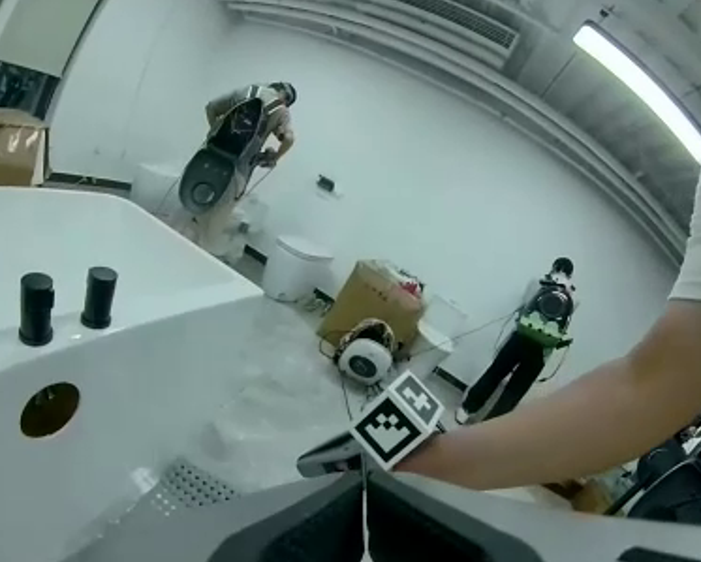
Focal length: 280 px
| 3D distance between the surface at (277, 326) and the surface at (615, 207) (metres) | 3.37 |
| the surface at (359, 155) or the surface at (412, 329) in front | surface at (412, 329) |
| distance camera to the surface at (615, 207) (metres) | 2.25 |
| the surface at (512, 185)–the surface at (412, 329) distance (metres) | 1.72 |
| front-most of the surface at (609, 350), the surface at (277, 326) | surface at (277, 326) |
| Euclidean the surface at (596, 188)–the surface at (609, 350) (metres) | 1.70 |
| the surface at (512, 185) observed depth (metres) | 2.48 |
